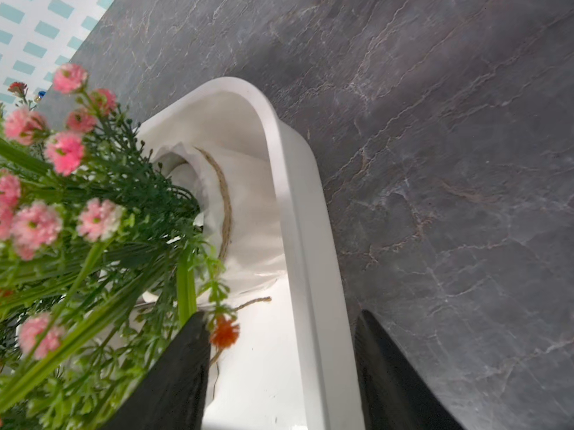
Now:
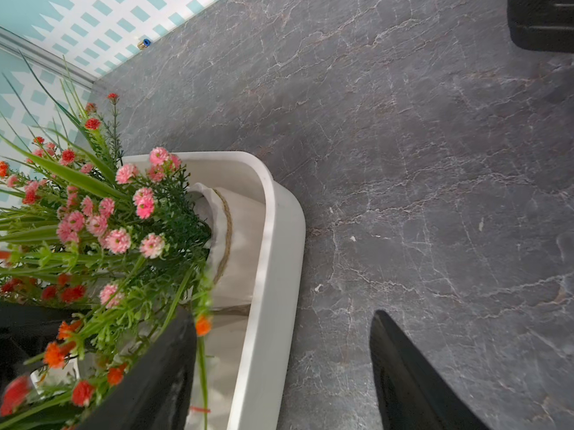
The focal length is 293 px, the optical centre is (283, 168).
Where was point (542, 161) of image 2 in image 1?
[335, 66]
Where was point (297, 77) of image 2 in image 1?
[164, 72]
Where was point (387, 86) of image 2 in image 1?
[228, 51]
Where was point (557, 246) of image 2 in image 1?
[355, 127]
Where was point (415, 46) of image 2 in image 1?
[241, 10]
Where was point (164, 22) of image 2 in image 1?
[53, 68]
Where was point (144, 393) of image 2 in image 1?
on the gripper
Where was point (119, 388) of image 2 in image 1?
on the gripper
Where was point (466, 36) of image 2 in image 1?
out of view
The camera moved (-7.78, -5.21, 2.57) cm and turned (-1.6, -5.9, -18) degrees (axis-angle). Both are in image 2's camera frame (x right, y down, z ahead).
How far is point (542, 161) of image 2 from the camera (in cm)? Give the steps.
Same point in image 1: (335, 66)
Lens distortion: small, but non-square pixels can throw off triangulation
Estimated depth ≈ 17.6 cm
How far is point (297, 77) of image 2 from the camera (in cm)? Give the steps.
Same point in image 1: (164, 72)
Lens distortion: small, but non-square pixels can throw off triangulation
Estimated depth ≈ 32.3 cm
